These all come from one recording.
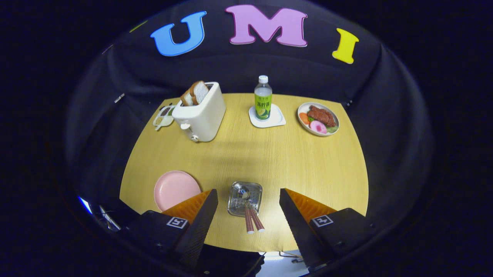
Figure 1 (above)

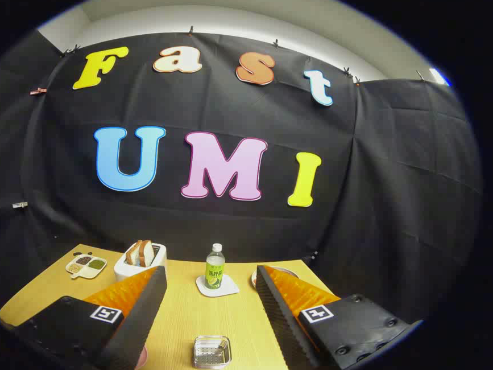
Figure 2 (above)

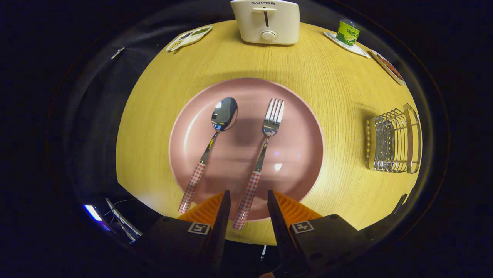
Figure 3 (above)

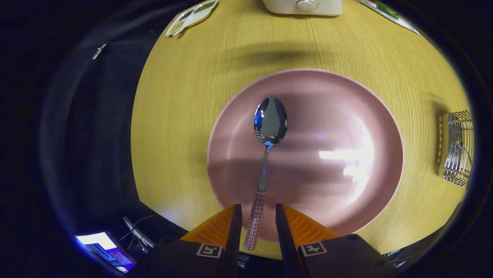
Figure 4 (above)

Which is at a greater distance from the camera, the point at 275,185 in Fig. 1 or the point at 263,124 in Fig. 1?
the point at 263,124 in Fig. 1
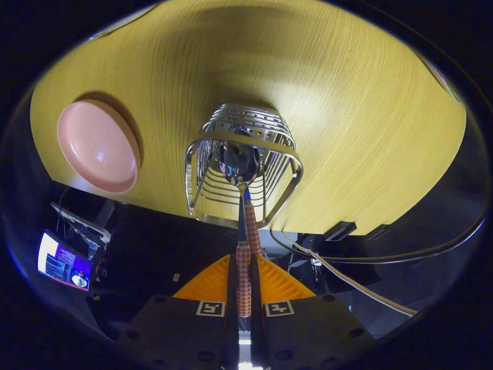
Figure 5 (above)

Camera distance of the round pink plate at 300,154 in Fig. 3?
5.9 inches
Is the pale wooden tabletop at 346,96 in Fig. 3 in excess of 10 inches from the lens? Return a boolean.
false
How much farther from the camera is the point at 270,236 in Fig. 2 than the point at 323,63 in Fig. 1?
18.3 inches
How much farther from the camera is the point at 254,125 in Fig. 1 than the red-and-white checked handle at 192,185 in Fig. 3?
13.8 inches
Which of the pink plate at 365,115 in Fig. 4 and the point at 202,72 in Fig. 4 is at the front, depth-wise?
the pink plate at 365,115 in Fig. 4
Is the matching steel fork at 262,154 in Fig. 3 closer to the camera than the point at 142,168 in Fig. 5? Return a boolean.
true
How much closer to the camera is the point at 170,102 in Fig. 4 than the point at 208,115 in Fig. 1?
5.7 inches
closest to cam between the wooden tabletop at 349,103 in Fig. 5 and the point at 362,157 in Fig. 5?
the wooden tabletop at 349,103 in Fig. 5
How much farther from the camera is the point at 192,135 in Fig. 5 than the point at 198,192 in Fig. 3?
1.3 inches
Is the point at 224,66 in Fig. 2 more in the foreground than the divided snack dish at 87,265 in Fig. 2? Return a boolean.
false
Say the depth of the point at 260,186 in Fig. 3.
6.0 inches
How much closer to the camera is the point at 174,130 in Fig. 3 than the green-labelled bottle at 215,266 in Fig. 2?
15.0 inches
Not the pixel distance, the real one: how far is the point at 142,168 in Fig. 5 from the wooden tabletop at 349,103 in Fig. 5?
12.1 inches
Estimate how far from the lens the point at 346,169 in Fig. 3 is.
5.5 inches
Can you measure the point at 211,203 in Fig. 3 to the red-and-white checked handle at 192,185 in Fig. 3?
2.0 inches
